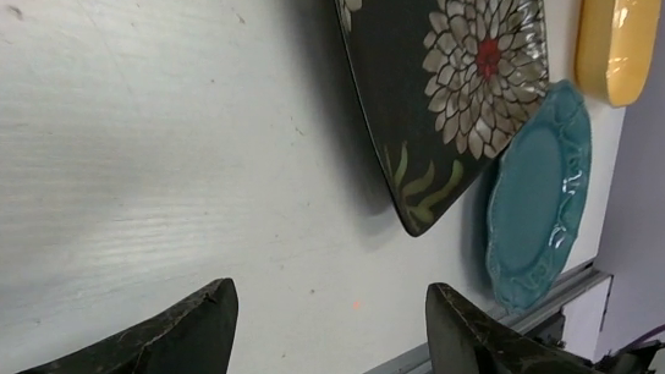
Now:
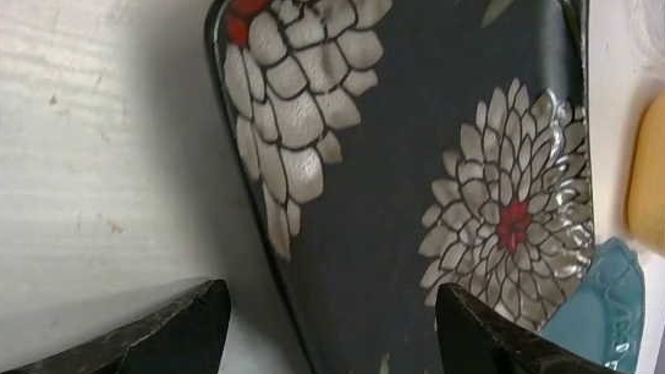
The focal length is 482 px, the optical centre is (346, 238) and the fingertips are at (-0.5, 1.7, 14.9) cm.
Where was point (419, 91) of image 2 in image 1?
out of view
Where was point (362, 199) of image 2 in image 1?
[385, 18]
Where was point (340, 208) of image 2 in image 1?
[372, 21]
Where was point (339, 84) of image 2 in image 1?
out of view
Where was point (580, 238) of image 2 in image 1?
[538, 67]
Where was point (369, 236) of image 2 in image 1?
[390, 47]
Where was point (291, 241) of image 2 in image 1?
[348, 33]
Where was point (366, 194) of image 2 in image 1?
[387, 14]
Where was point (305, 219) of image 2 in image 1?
[353, 23]
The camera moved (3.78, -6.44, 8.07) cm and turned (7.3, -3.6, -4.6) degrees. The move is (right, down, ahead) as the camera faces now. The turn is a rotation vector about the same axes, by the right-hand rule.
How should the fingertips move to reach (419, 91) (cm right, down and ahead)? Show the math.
In image 1: out of view, so can't triangulate
Estimated depth ≈ 18.3 cm
Right of the camera = (x - centre x) * depth / focal length = (419 - 346) * 18.3 / 482 = 2.8 cm
Down from the camera = (y - centre y) * depth / focal length = (91 - 238) * 18.3 / 482 = -5.6 cm
Offset = (right, down, depth) - fingertips = (2.8, -5.6, 18.3) - (-0.5, 1.7, 14.9) = (3.3, -7.3, 3.4) cm
Would closing now pinch that exact spot? no
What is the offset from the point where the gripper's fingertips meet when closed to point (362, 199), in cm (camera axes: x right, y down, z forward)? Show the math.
In image 1: (385, 18)
Lens distortion: small
Corrected for the turn = (385, 18) rotated by (-7.3, 3.6, 4.6) degrees = (428, 92)
Parallax in y = 92 - 199 = -107 px
Pixels from centre = 92 - 238 = -146 px
Depth = (focal length * move down - pixels from centre * move ahead) / parallax = (482 * (-6.44) - (-146) * 8.07) / (-107) = (-3104.08 - (-1178.22)) / (-107) = -1925.86 / (-107) = 18.0 cm
Right of the camera = (x - centre x) * depth / focal length = (362 - 346) * 18.0 / 482 = 0.6 cm
Down from the camera = (y - centre y) * depth / focal length = (199 - 238) * 18.0 / 482 = -1.5 cm
Offset = (right, down, depth) - fingertips = (0.6, -1.5, 18.0) - (-0.5, 1.7, 14.9) = (1.1, -3.2, 3.1) cm
Would closing now pinch that exact spot? no
